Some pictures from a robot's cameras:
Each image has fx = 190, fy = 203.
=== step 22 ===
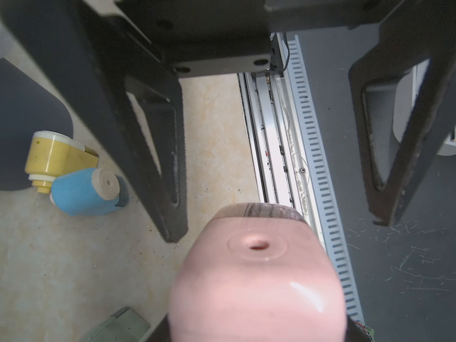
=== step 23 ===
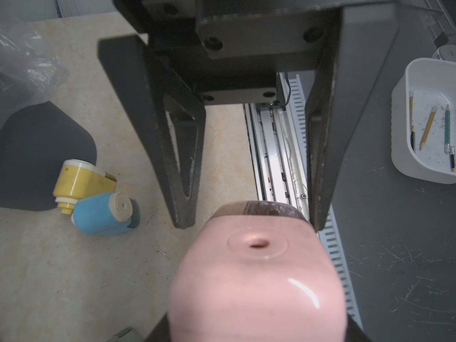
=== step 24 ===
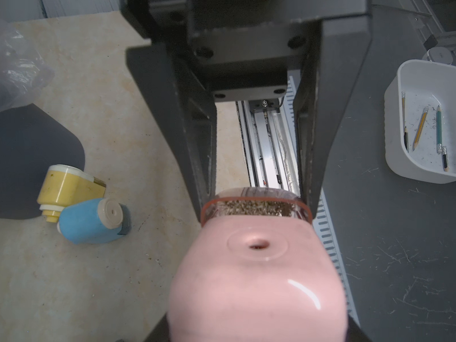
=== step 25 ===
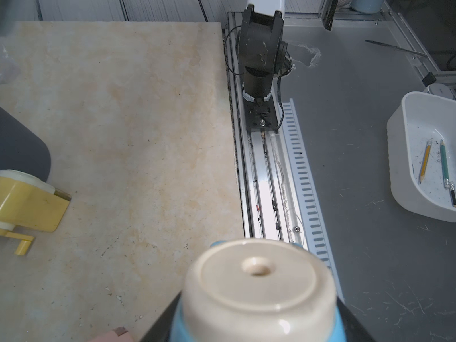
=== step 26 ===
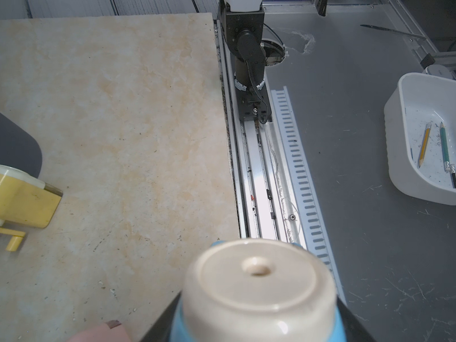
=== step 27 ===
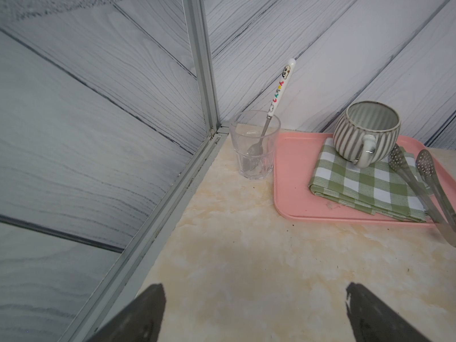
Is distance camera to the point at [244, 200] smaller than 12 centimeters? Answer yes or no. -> no
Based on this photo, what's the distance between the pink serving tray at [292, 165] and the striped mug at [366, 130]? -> 13.0 centimeters
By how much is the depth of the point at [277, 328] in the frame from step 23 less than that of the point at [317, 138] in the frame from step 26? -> 33.0 centimeters
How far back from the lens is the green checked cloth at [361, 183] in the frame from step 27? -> 29.2 centimeters
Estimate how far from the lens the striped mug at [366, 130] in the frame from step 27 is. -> 28.0 centimeters
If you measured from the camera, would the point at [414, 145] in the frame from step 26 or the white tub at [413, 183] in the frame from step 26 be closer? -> the white tub at [413, 183] in the frame from step 26
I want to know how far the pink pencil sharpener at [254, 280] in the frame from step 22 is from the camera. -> 5.0 centimeters
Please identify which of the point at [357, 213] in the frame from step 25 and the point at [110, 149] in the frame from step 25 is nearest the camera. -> the point at [357, 213] in the frame from step 25
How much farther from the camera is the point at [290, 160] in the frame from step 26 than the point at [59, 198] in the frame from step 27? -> 11.7 centimeters
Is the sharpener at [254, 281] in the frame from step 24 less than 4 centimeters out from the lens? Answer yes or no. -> no
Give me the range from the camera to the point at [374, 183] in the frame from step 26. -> 32.7 centimeters
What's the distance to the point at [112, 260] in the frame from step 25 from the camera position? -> 31.1 centimeters
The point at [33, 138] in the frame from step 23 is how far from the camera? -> 29.3 centimeters
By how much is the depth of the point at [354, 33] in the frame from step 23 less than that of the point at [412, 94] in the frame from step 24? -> 33.0 centimeters
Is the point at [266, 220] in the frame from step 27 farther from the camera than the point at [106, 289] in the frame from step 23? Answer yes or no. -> no
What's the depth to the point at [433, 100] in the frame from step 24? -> 38.4 centimeters
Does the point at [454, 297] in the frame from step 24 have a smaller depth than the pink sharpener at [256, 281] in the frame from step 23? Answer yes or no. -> no
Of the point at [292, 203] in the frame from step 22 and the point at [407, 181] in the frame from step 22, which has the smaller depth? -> the point at [407, 181] in the frame from step 22
